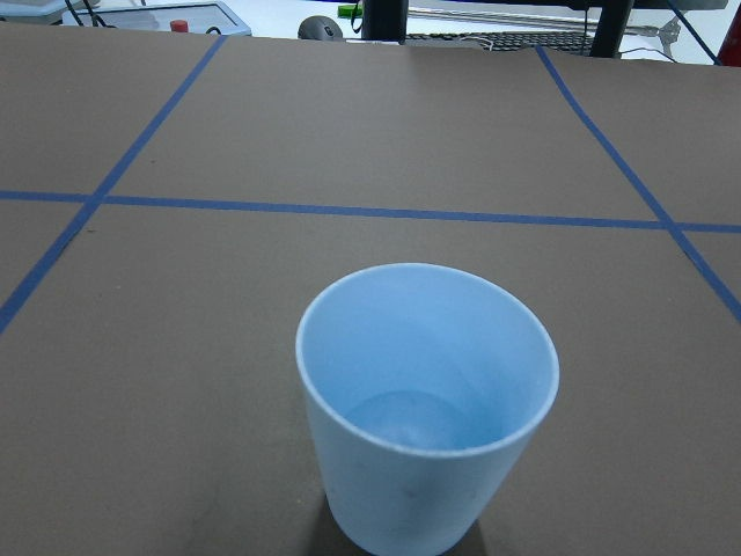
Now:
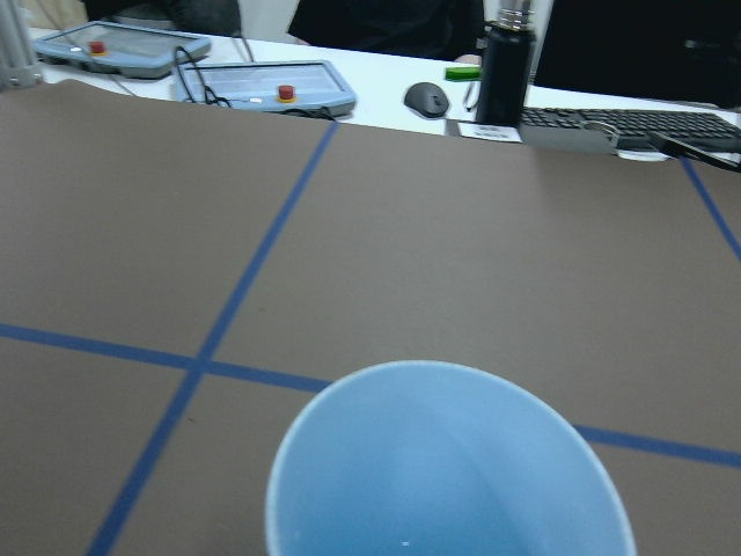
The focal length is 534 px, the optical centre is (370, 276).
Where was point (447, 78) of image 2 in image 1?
[340, 15]
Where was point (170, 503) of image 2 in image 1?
[76, 282]
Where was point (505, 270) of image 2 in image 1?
[375, 126]
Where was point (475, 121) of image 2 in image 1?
[361, 38]
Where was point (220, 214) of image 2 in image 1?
[112, 102]
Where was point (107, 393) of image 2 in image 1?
[11, 221]
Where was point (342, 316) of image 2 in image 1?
[228, 162]
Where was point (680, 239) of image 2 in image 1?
[527, 99]
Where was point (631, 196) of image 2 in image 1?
[490, 74]
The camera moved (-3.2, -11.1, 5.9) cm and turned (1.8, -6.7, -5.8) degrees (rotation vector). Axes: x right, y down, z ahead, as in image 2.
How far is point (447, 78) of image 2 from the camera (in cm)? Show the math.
Same point in image 1: (340, 15)
Lens distortion: small
With the camera's turn undone = (340, 15) rotated by (-1.8, 6.7, 5.8) degrees = (428, 36)
Parallax in y = 36 - 78 = -42 px
Pixels from centre = 36 - 276 = -240 px
Depth = (focal length * move down - pixels from centre * move ahead) / parallax = (534 * (-11.1) - (-240) * 5.9) / (-42) = (-5927.4 - (-1416)) / (-42) = -4511.4 / (-42) = 107.4 cm
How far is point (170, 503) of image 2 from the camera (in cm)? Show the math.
Same point in image 1: (76, 282)
Lens distortion: small
With the camera's turn undone = (76, 282) rotated by (-1.8, 6.7, 5.8) degrees = (153, 273)
Parallax in y = 273 - 503 = -230 px
Pixels from centre = 273 - 276 = -3 px
Depth = (focal length * move down - pixels from centre * move ahead) / parallax = (534 * (-11.1) - (-3) * 5.9) / (-230) = (-5927.4 - (-17.7)) / (-230) = -5909.7 / (-230) = 25.7 cm
